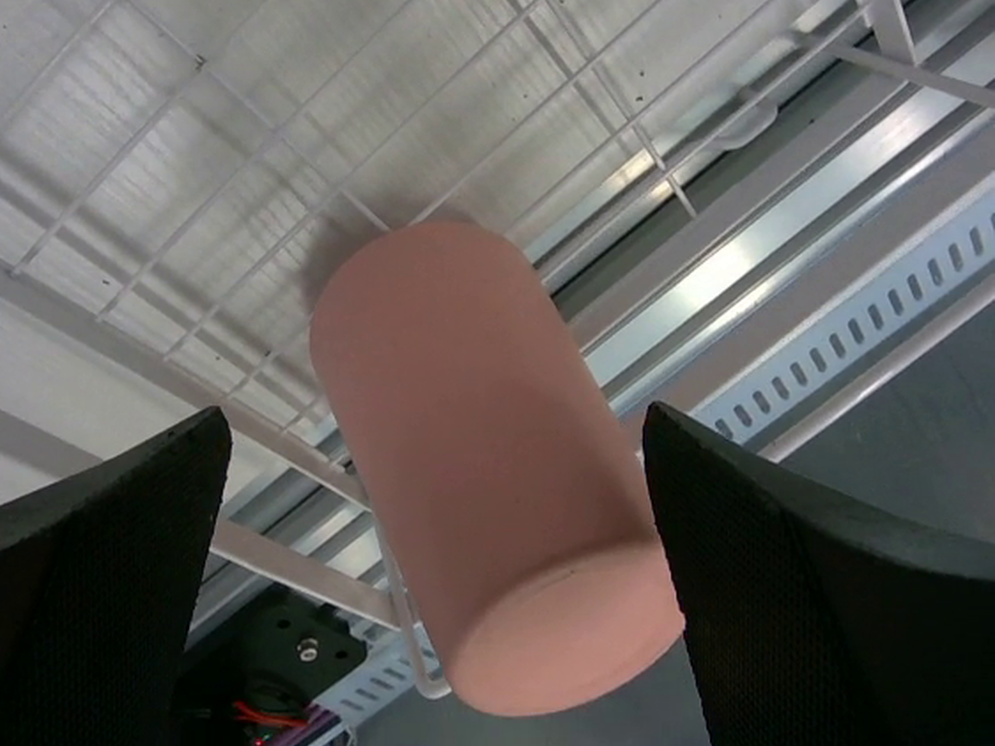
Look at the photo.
Lateral offset, tool tip to the pink cup @ x=482, y=468? A rough figure will do. Say it as you would aloud.

right one centimetre

If I'm looking through this camera, how far away is the pink cup @ x=482, y=468? A rough figure will do. Say it as you would aloud.

sixteen centimetres

